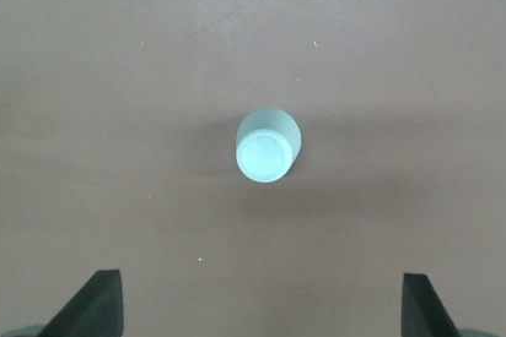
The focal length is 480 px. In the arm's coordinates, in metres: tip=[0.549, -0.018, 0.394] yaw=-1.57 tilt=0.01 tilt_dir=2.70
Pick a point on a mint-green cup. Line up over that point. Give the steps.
Mint-green cup: at (268, 148)
Spot straight below the gripper: (288, 123)
Gap right in the picture ≈ -0.019 m
Gap up in the picture ≈ -0.017 m
Picture right, in the arm's axes = (cos(yaw), sin(yaw)) = (cos(-1.57), sin(-1.57)) = (0.001, -1.000)
Picture up, in the arm's axes = (-sin(yaw), cos(yaw)) = (1.000, 0.001)
Move = gap right × picture right + gap up × picture up = -0.019 × (0.001, -1.000) + (-0.017) × (1.000, 0.001) = (-0.017, 0.019) m
Target = tip + move = (0.549, -0.018) + (-0.017, 0.019) = (0.532, 0.001) m
Length of the move = √((-0.017)² + 0.019²) = 0.025 m
Lined up already (within 0.02 m)? 0.025 ≥ 0.02, so no
